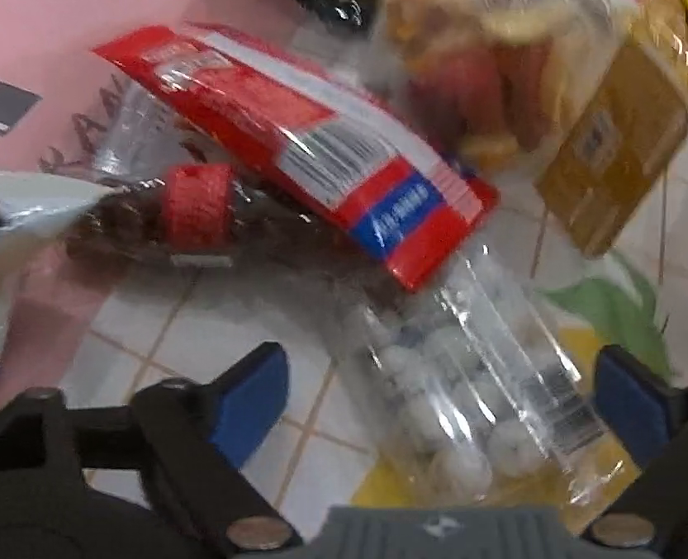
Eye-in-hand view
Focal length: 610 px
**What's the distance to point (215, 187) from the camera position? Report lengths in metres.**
Somewhere near 0.167 metres.

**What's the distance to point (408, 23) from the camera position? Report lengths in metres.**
0.193 metres or so.

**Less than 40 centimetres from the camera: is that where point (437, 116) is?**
yes

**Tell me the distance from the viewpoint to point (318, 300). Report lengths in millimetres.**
About 182 millimetres.

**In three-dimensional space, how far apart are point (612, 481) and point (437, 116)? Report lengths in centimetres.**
Roughly 12.4 centimetres.

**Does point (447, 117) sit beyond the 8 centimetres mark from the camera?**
yes

